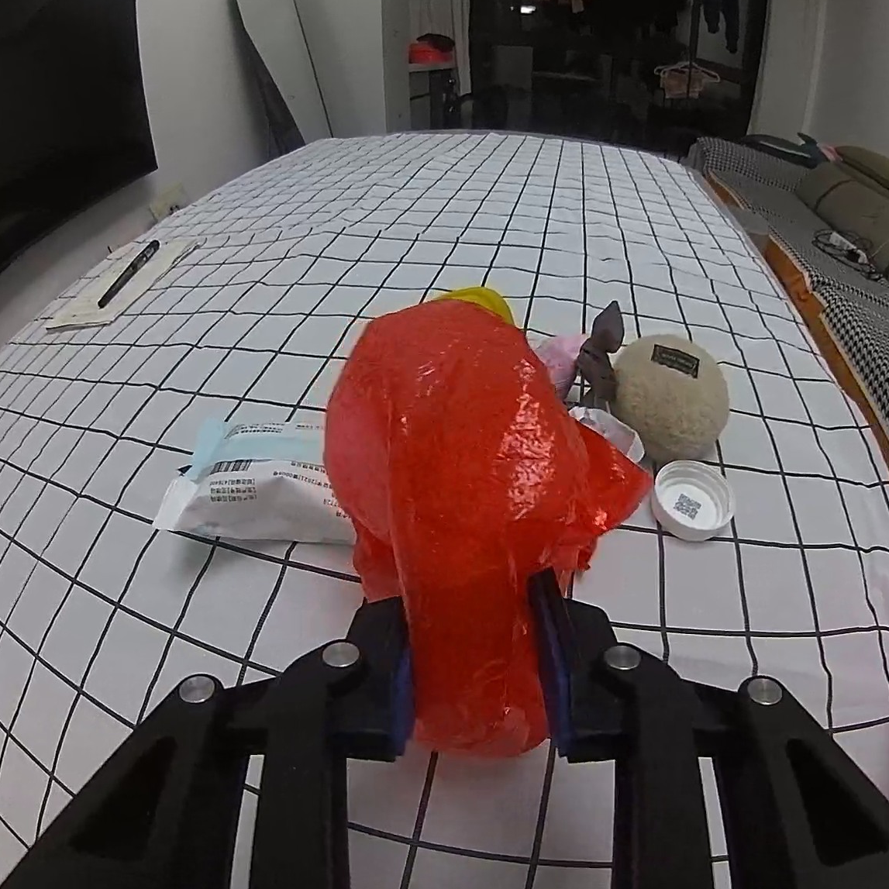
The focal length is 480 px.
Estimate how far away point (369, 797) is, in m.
0.124
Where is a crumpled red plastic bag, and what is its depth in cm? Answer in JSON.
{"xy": [466, 470], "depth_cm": 9.7}
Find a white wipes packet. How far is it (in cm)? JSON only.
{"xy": [249, 486], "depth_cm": 16.8}
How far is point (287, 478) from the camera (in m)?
0.171
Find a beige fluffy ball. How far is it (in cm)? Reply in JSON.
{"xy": [671, 401], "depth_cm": 20.9}
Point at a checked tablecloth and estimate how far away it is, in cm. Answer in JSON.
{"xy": [249, 362], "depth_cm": 28.5}
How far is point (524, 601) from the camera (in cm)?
9.8
